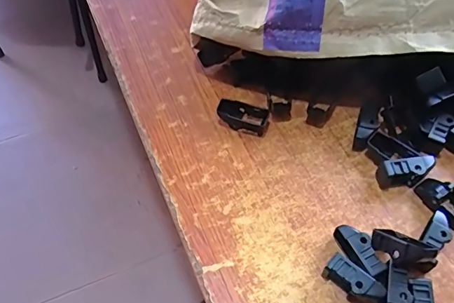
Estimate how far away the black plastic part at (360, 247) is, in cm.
33.9
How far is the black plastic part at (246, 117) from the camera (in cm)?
41.2
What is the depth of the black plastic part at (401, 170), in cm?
37.5
